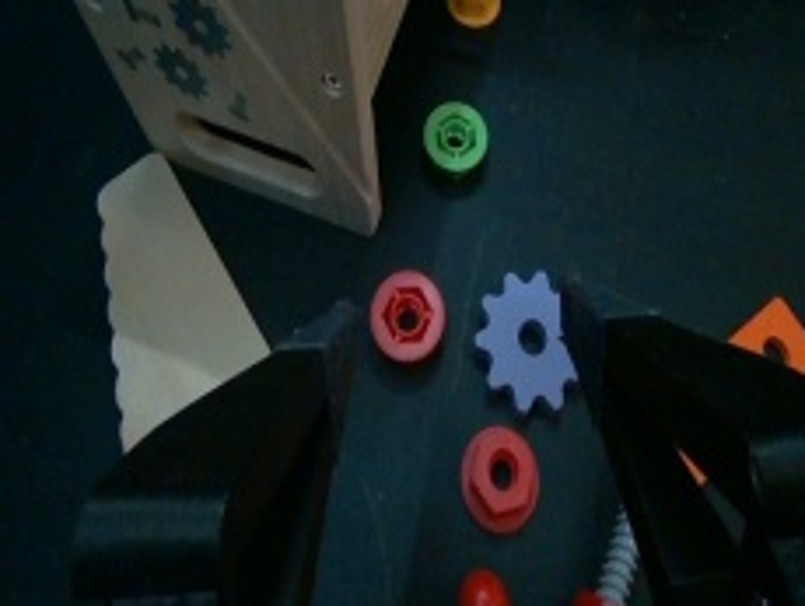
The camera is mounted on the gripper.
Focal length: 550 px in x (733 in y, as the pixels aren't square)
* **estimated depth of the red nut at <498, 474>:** 22 cm
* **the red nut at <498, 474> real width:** 3 cm
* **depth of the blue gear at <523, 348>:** 24 cm
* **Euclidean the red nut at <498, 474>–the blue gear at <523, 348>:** 4 cm
